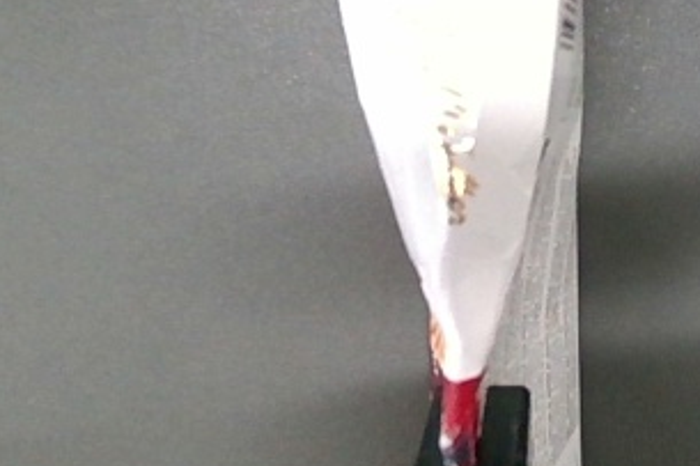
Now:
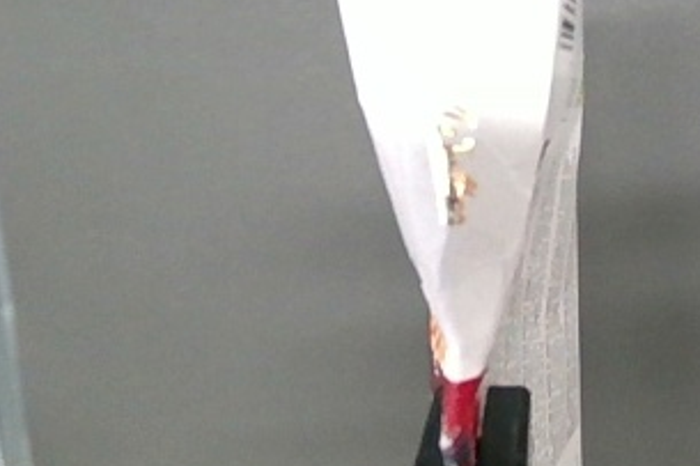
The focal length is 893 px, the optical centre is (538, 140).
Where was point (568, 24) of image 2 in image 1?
moved
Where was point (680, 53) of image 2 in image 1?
out of view
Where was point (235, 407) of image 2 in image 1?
out of view
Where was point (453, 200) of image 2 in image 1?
moved
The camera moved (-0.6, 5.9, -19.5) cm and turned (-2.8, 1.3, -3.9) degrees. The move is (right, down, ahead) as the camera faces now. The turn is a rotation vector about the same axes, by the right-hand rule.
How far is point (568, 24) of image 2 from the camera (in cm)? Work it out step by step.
Match in image 1: it moved, so can't triangulate
Depth by eye ≈ 12.9 cm
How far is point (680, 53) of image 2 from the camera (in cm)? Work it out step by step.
Match in image 1: out of view, so can't triangulate
Depth by eye ≈ 43.2 cm
